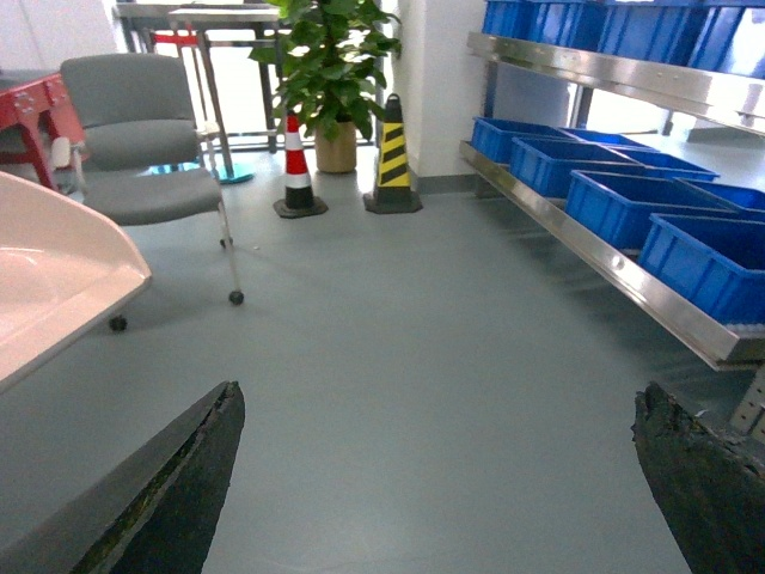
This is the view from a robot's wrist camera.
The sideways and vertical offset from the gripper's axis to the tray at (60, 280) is 20.6 cm to the left and 6.2 cm down.
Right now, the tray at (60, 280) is 27.1 cm from the gripper tips.
